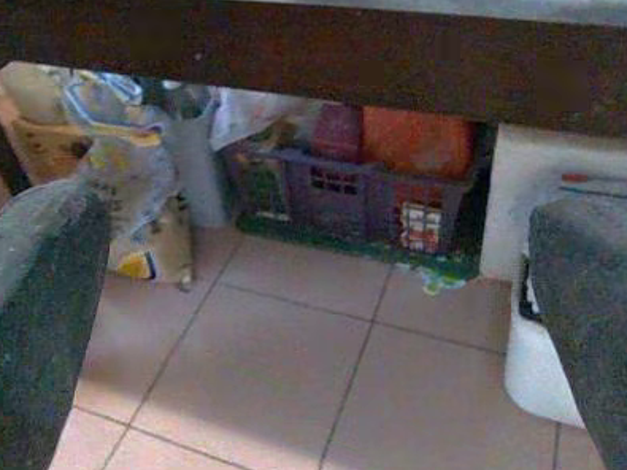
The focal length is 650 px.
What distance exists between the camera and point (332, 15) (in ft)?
1.016

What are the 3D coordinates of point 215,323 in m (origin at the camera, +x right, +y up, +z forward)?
(-0.157, -0.137, 1.029)

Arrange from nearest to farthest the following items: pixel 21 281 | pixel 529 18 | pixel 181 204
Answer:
pixel 21 281 < pixel 529 18 < pixel 181 204

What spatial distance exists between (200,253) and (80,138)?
0.338 metres

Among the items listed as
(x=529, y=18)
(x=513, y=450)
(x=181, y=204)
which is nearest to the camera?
(x=529, y=18)

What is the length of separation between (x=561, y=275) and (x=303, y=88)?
0.278 metres

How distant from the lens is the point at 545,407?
2.808 ft

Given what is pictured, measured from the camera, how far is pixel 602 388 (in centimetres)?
8.6

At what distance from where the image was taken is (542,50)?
0.287 m

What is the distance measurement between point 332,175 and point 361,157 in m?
0.055

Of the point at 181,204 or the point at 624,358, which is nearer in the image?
the point at 624,358

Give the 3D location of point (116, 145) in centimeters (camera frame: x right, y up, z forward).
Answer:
(-28.5, 13.0, 91.3)

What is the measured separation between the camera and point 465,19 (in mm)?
289

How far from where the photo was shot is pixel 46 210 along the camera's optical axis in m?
0.082

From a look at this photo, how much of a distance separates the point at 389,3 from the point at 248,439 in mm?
747

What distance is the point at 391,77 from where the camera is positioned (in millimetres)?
328

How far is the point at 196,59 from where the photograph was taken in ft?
1.208

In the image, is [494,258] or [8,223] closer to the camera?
[8,223]

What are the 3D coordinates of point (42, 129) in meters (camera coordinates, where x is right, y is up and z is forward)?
(-0.521, 0.202, 1.199)

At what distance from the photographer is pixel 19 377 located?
69 millimetres

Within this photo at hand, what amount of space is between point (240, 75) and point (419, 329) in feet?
2.252

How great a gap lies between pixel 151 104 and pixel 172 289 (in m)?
0.317
